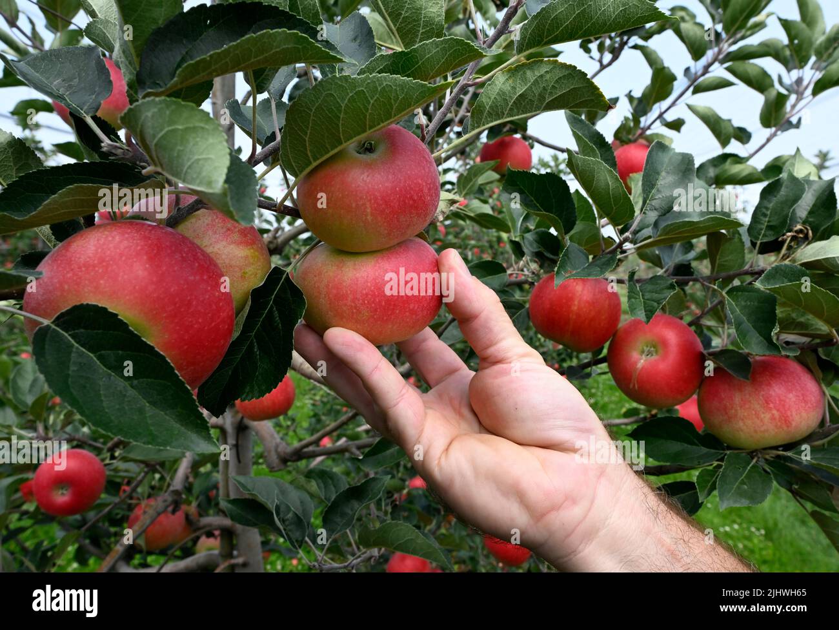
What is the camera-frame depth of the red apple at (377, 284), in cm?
34.7
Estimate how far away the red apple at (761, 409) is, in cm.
53.5
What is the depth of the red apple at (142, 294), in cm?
25.5
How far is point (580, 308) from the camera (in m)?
0.545
